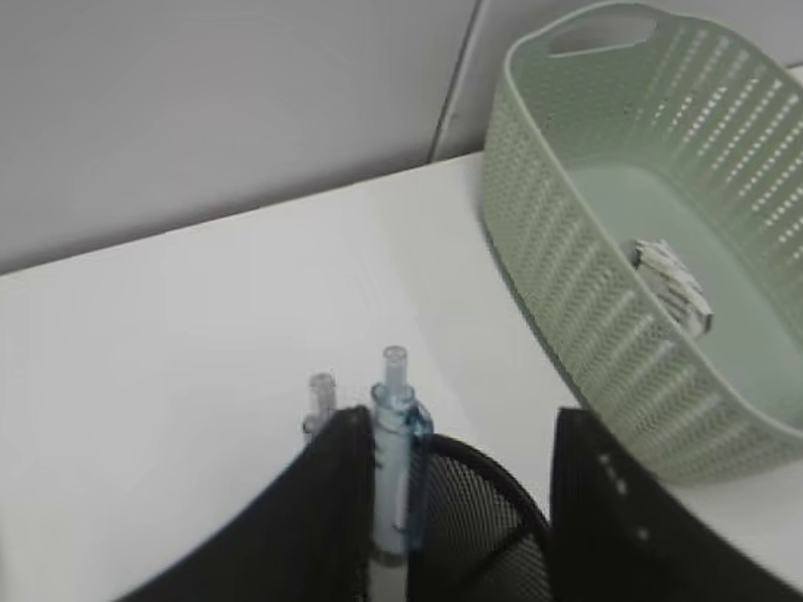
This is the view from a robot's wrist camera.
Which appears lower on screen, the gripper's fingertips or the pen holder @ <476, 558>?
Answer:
In the camera image, the pen holder @ <476, 558> appears lower than the gripper's fingertips.
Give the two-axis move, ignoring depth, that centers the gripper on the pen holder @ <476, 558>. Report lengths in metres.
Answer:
Pointing the fingers straight at the pen holder @ <476, 558> calls for a shift of 0.005 metres to the right and 0.066 metres down.
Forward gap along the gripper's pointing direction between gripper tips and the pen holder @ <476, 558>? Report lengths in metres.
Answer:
The fingertips would draw even with the pen holder @ <476, 558> after a forward move of 0.048 metres.
